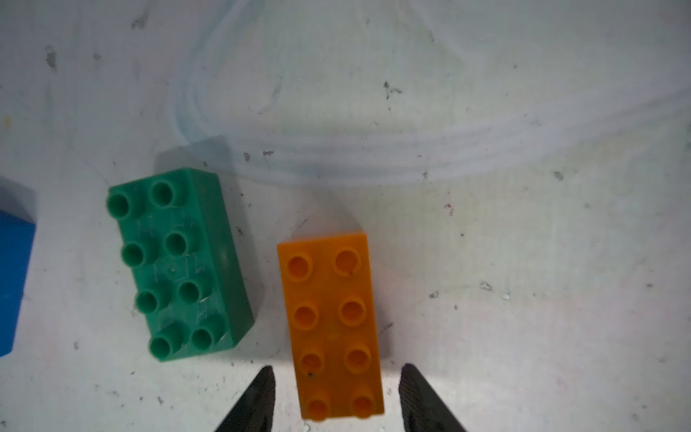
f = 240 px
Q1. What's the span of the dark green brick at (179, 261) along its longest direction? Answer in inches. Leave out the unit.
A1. 2.5

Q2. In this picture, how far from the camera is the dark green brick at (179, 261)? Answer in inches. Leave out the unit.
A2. 3.5

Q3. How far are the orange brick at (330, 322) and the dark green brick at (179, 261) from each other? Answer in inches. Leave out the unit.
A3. 2.3

